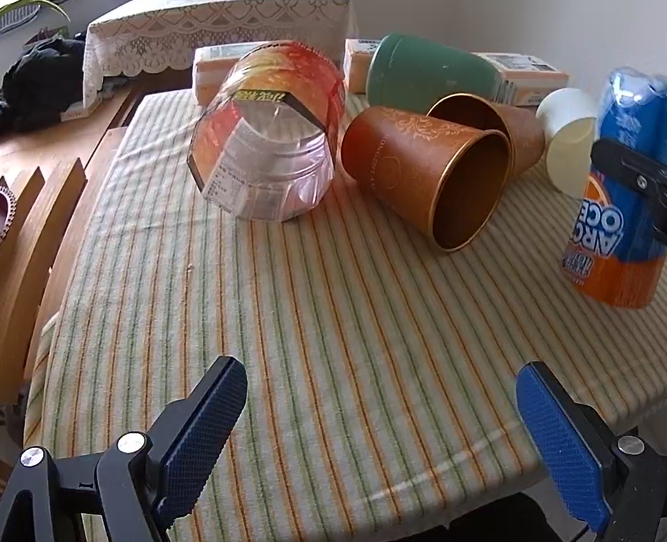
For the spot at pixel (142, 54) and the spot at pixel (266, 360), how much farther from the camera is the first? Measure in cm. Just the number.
75.3

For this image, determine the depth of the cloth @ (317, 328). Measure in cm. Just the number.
19.6

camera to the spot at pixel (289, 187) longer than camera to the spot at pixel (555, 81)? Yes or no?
No

